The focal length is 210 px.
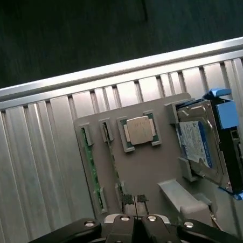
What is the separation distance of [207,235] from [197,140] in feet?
0.639

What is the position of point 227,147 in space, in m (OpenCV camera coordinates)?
(0.110, 0.027, 0.219)

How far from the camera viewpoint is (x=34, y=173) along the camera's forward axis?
36.8 cm

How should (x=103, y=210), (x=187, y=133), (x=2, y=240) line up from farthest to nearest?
1. (x=2, y=240)
2. (x=103, y=210)
3. (x=187, y=133)

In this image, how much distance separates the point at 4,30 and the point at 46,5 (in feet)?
0.912

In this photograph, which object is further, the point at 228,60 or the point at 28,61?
the point at 28,61

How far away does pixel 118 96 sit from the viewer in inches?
14.91

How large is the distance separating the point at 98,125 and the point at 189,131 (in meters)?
0.152

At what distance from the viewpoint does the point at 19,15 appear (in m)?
1.221

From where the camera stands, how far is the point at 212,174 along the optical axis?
256 millimetres

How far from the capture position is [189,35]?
124.7 cm

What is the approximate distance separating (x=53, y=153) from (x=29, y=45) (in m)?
1.055

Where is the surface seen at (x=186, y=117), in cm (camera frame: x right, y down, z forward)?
(9.1, -0.5, 29.8)

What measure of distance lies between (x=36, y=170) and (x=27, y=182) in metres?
0.027

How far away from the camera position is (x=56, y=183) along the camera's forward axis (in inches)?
14.49

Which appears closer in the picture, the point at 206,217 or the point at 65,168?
the point at 206,217

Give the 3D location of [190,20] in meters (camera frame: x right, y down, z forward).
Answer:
(0.412, -0.605, 1.254)

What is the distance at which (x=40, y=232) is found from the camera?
14.36 inches

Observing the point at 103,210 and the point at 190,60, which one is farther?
the point at 190,60

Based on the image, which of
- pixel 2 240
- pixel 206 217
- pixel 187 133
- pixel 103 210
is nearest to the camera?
pixel 206 217

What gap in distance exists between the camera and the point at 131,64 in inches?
14.85

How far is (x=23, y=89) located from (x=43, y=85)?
35 millimetres

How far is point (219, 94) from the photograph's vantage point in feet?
0.695
